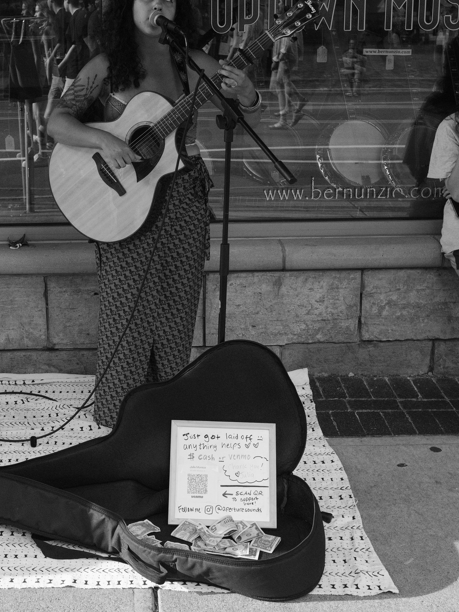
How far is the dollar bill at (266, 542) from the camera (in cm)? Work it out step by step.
Opposite edges: (252, 539), (277, 546)
True size across the line of sight ≈ 7.8 cm
Size in pixels = sqrt((277 - 252)^2 + (546 - 539)^2) = 26 px
Focal length ≈ 930 px
Depth = focal length * true size / size in pixels = 930 * 7.8 / 26 = 279.0 cm
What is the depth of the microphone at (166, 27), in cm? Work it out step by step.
Opposite edges: (150, 17), (185, 36)
True size across the line of sight ≈ 13.3 cm
Size in pixels = sqrt((185 - 150)^2 + (36 - 17)^2) = 40 px
Depth = focal length * true size / size in pixels = 930 * 13.3 / 40 = 309.2 cm
